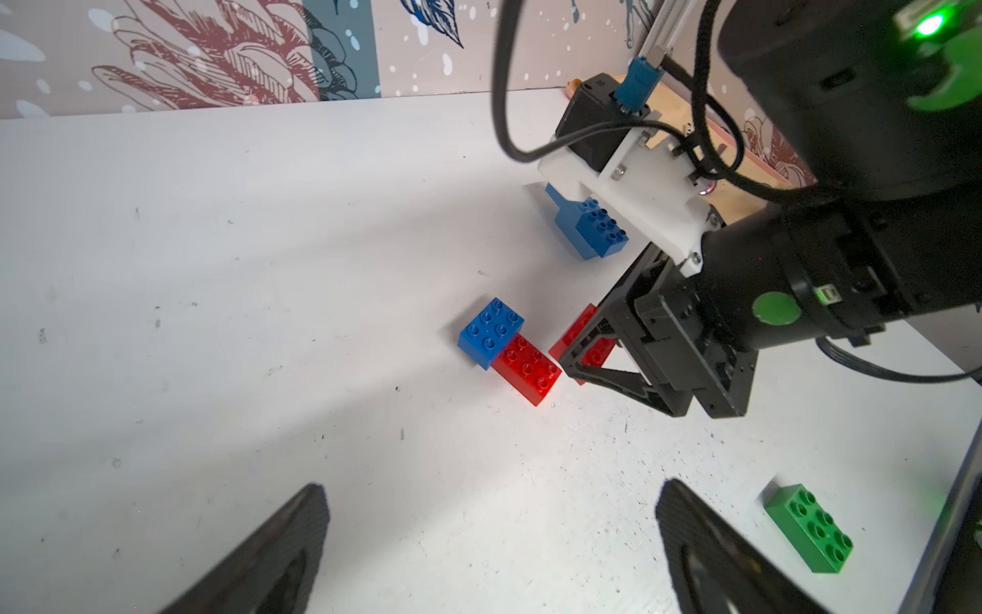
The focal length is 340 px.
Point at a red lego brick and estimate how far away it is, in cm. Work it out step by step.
Location: (523, 365)
Edge pixels: (504, 349), (550, 389)
Apparent size = √((550 - 504)² + (389 - 349)²) = 61 px
True size ≈ 4.7 cm
Depth = focal length × true size / apparent size = 340 × 4.7 / 61 = 26.2 cm
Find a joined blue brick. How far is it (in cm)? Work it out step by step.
Location: (492, 329)
Edge pixels: (469, 356), (509, 309)
Apparent size = √((509 - 469)² + (356 - 309)²) = 62 px
True size ≈ 5.0 cm
Depth = focal length × true size / apparent size = 340 × 5.0 / 62 = 27.4 cm
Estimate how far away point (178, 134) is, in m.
0.368
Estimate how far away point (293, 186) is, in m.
0.364
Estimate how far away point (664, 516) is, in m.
0.092
